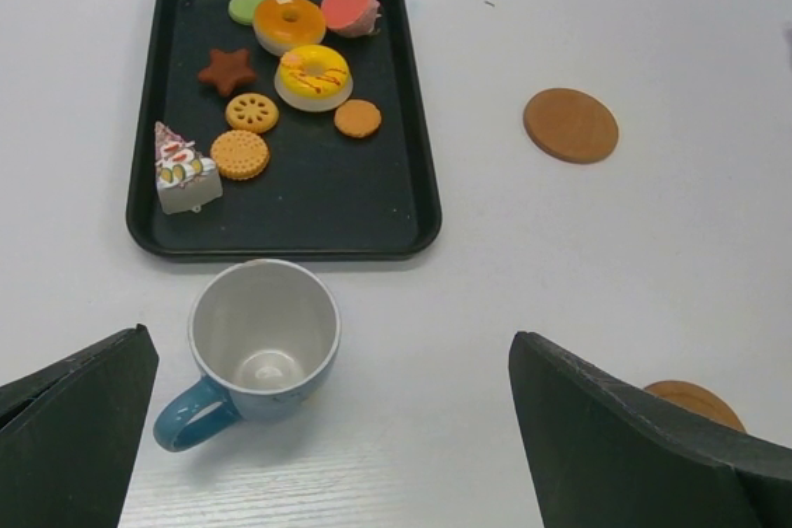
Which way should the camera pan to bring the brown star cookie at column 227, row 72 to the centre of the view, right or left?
left
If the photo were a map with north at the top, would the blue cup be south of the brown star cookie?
yes
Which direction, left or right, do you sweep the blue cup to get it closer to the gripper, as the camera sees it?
right
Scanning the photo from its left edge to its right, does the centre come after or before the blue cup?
after
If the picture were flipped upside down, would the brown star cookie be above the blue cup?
no
